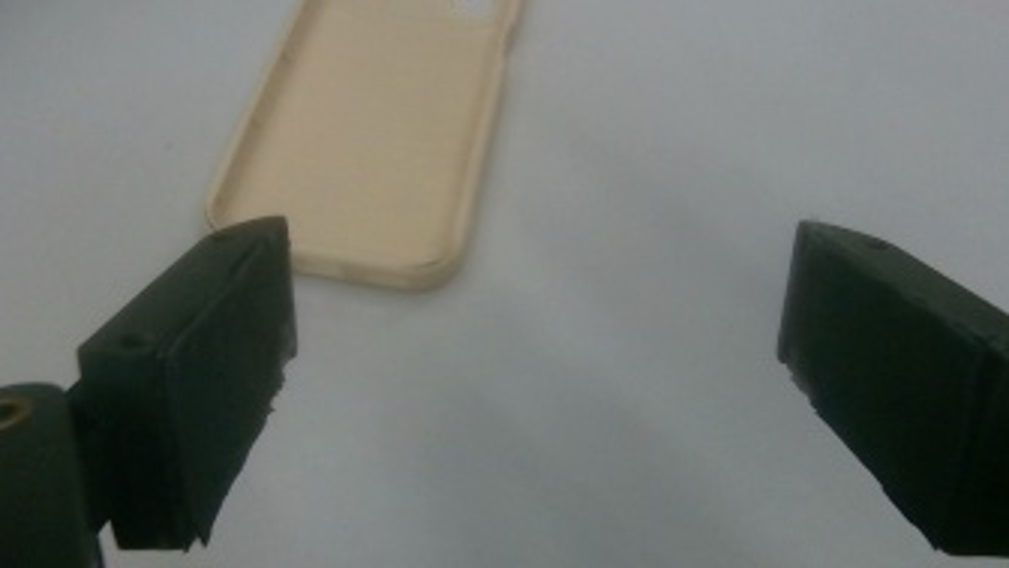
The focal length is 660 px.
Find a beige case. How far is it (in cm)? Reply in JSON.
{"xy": [358, 151], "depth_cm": 22.2}
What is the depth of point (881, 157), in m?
0.22
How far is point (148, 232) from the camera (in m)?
0.20
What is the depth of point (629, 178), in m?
0.22
